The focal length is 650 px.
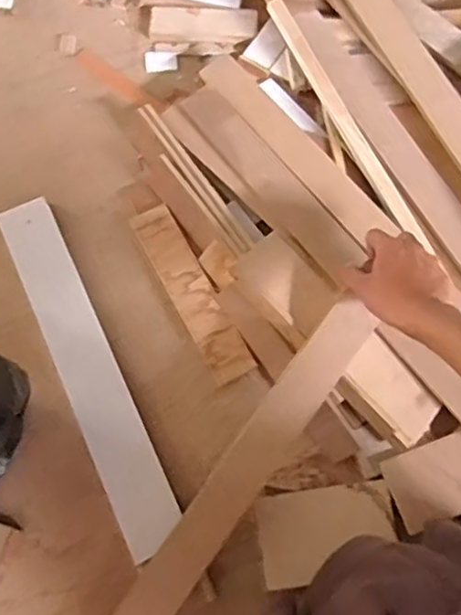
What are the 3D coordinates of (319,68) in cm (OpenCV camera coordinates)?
(11.1, -30.0, 80.8)

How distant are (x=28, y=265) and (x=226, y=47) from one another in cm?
40.0

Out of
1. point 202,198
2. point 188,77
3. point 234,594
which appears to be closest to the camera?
point 234,594

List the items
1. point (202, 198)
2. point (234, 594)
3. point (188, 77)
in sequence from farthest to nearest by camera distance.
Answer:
1. point (188, 77)
2. point (202, 198)
3. point (234, 594)

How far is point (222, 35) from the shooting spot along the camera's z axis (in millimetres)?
875

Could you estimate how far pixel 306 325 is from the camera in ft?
2.343

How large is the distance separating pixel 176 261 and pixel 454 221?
13.32 inches

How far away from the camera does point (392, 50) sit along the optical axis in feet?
2.694

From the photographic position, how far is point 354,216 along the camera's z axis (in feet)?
2.506

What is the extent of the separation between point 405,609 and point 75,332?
0.455 meters

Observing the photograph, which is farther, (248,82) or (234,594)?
(248,82)

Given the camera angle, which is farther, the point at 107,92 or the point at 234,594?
the point at 107,92

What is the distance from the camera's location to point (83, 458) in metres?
0.721

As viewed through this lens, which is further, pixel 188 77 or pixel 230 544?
pixel 188 77

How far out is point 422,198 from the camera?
0.785 metres

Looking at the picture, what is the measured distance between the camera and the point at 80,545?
70.7cm

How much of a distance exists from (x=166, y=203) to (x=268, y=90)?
0.697 feet

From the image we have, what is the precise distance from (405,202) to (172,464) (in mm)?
412

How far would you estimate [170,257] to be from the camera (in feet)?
2.563

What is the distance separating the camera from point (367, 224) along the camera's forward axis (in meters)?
0.758

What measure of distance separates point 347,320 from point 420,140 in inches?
10.62

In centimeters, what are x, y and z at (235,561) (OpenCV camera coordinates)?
(0.6, 27.0, 70.0)

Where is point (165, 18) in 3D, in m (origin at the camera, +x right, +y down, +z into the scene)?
(-0.090, -0.399, 0.881)
